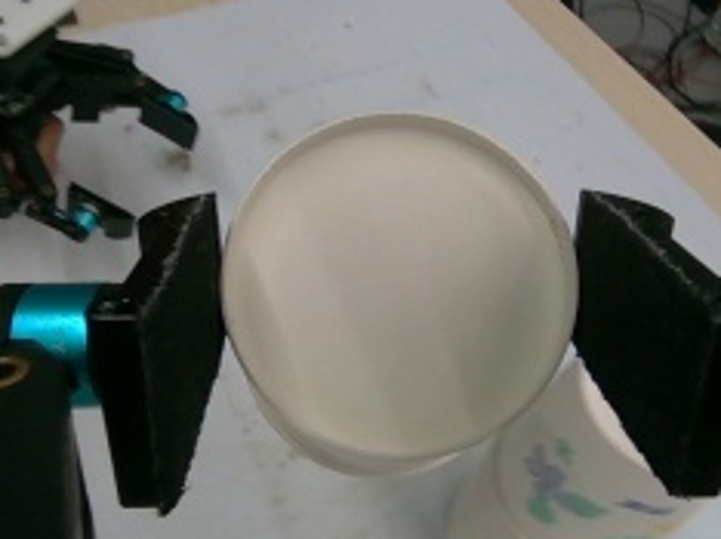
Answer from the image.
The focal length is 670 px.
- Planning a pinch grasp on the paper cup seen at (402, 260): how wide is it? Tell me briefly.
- Something like 5.4 cm.
